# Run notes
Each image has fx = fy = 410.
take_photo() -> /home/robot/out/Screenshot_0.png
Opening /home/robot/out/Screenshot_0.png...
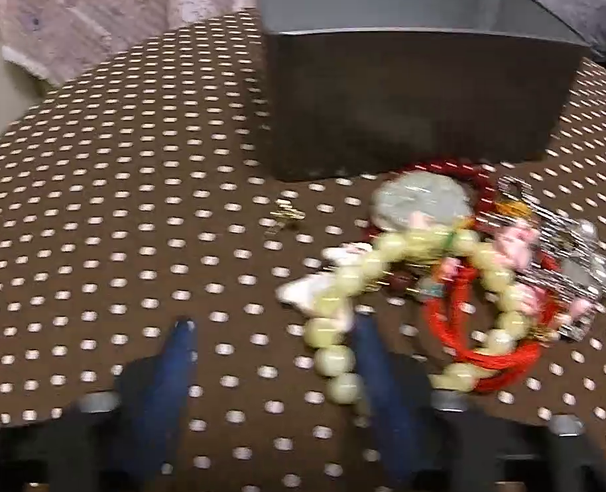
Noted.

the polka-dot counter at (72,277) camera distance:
14 centimeters
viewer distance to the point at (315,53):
12 centimeters
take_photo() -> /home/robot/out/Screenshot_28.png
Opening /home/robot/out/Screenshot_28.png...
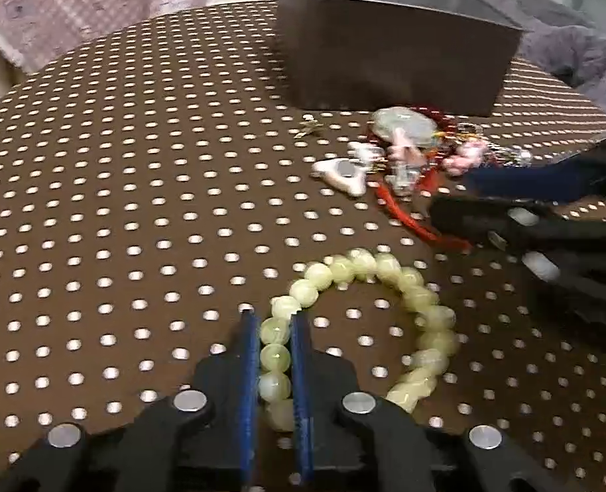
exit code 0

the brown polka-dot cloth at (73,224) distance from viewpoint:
15 centimeters
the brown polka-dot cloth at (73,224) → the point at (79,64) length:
15 centimeters
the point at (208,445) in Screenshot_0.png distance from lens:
11 centimeters
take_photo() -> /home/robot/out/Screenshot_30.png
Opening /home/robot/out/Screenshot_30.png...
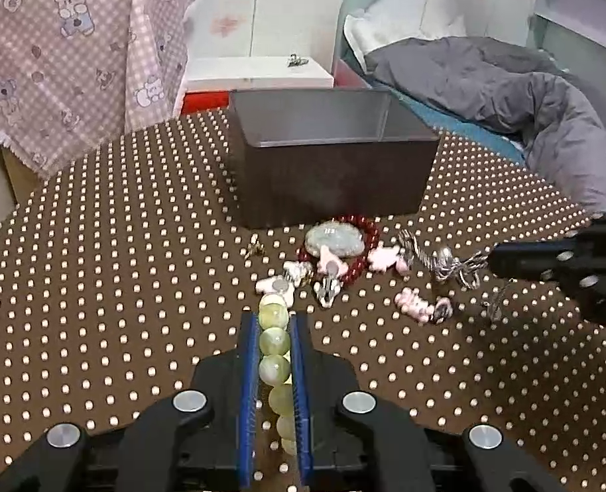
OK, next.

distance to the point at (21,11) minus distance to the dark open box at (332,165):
39 centimeters
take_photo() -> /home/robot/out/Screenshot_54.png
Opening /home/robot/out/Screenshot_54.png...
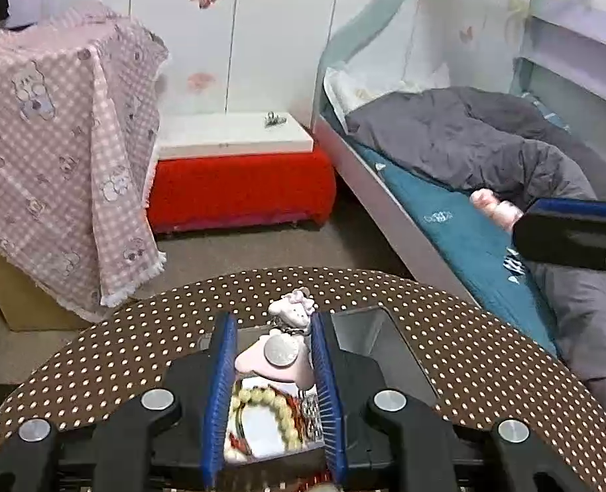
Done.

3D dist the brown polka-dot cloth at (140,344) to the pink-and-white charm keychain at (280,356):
25 centimeters
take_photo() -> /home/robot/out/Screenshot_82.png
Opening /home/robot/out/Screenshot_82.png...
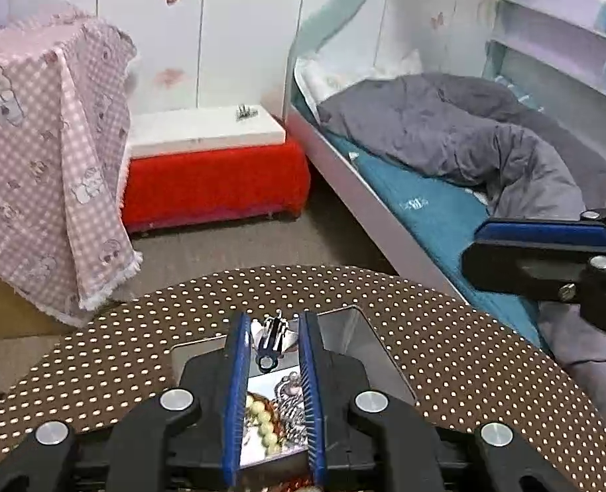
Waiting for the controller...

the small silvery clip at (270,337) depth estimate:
13 centimeters
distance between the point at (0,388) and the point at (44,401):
94 centimeters
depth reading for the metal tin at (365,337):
29 centimeters
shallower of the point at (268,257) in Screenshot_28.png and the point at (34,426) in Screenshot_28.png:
the point at (34,426) in Screenshot_28.png
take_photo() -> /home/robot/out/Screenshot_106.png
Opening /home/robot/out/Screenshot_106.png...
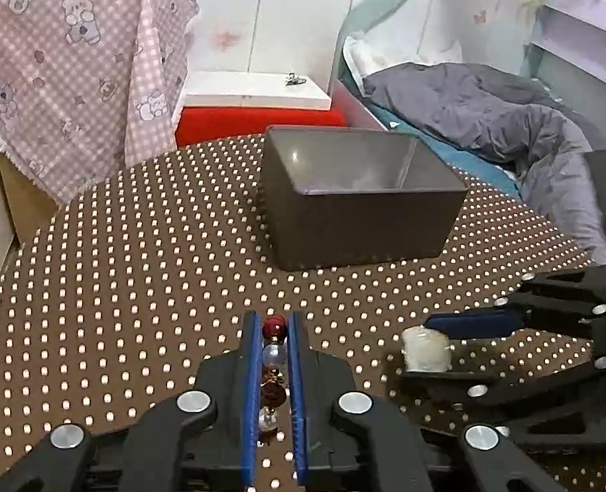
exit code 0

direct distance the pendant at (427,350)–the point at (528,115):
114 centimeters
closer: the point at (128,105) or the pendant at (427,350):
the pendant at (427,350)
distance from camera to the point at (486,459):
6 centimeters
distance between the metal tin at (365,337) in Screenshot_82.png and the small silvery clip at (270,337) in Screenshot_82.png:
17 centimeters
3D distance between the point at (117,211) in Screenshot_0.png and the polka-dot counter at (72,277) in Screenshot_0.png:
4 centimeters
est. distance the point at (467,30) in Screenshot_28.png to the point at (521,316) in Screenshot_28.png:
16 centimeters
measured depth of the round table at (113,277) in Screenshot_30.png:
24 centimeters
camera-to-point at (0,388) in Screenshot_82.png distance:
88 centimeters
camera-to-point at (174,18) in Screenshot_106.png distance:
113 centimeters
